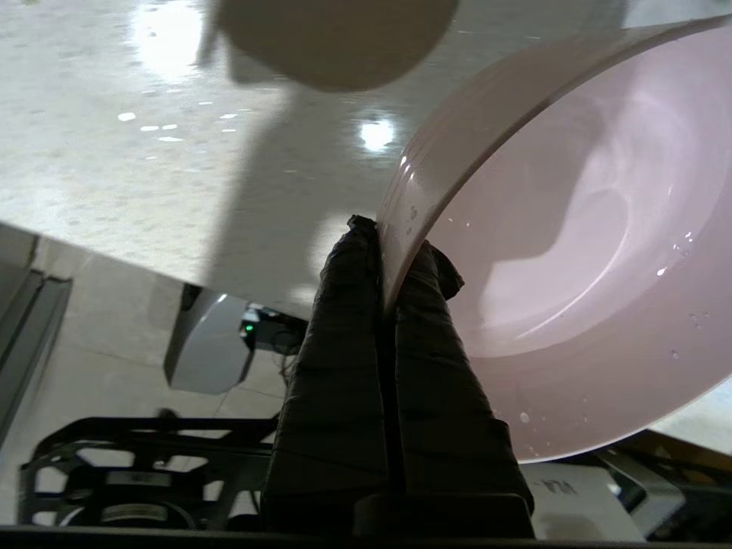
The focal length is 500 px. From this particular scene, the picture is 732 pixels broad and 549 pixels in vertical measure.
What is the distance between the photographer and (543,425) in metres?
0.175

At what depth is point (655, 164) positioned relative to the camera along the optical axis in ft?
0.519

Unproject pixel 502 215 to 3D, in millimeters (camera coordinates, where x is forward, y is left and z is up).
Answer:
(165, -44, 19)

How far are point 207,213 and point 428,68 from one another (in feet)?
0.460

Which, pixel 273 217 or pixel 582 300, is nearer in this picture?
pixel 582 300

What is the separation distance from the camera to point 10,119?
219 millimetres

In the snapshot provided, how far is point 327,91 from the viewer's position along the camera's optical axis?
0.816ft

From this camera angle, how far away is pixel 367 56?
24.4 centimetres

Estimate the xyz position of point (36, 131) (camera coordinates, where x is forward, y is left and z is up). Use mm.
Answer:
(225, 157, 69)

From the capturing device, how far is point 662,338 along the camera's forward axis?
0.172 meters

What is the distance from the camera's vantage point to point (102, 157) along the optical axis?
0.787ft

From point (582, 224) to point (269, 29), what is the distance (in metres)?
0.161

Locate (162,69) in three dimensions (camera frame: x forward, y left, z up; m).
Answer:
(0.224, 0.095, 0.095)

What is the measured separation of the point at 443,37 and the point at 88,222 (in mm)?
208

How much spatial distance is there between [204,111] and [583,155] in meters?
0.174

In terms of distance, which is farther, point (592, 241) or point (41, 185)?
point (41, 185)

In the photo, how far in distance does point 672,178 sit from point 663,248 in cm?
2.4

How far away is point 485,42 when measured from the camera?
255mm

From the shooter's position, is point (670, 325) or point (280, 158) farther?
point (280, 158)

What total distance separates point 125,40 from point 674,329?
0.246 m

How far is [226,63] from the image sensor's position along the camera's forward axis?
23.0cm
